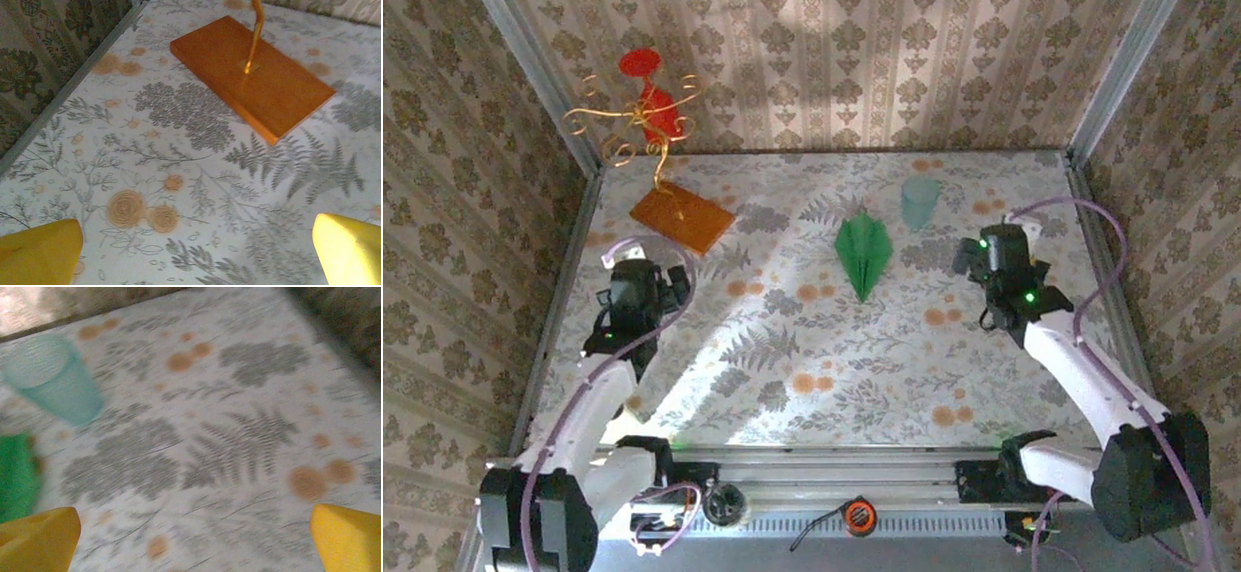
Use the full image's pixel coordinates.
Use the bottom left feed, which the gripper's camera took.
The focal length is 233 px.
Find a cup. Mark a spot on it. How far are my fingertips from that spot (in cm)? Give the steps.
Where the fingertips would meet: at (194, 517), depth ~ 9.3 cm
Cup: at (54, 379), depth ~ 23.0 cm
Forward = object depth - fingertip depth = 23.0 - 9.3 = 13.7 cm
Right of the fingertips ~ -13.9 cm
Down from the fingertips ~ -8.6 cm
Distance = sqrt(forward**2 + right**2 + down**2) = sqrt(13.7**2 + (-13.9)**2 + (-8.6)**2) = 21.3 cm
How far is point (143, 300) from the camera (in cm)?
45.1
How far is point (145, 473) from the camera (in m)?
0.28
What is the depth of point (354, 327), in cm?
36.5
